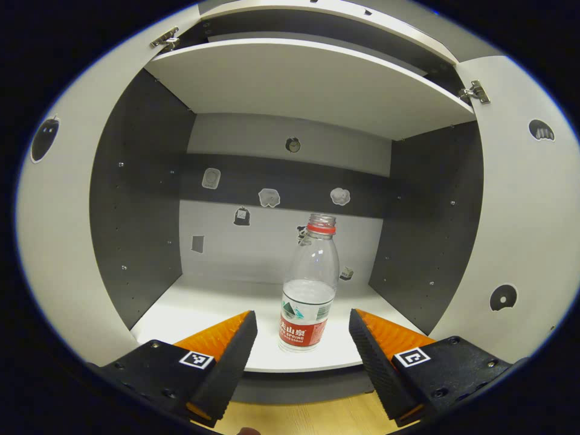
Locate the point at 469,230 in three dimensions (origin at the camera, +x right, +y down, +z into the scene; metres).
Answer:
(0.255, 0.019, 0.187)

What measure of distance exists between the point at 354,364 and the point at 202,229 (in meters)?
0.411

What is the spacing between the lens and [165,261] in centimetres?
32.9

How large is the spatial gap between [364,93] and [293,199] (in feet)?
0.900

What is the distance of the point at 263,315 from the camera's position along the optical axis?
31.4cm

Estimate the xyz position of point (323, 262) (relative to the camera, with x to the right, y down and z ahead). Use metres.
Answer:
(0.034, 0.052, 0.191)

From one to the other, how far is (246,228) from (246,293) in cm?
16.2

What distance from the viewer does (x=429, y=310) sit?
234mm

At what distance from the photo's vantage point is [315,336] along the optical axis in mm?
200

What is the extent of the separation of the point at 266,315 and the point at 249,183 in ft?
0.985

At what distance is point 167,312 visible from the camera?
25.4cm

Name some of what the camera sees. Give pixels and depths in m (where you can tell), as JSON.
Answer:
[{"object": "cabinet shelf", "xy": [202, 314], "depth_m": 0.281}, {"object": "water bottle", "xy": [309, 290]}]

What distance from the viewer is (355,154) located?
0.408m

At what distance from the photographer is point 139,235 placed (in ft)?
0.779

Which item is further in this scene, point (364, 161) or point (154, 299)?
point (364, 161)

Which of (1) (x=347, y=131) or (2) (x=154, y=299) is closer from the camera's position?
(2) (x=154, y=299)

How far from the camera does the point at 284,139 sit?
38.9 centimetres
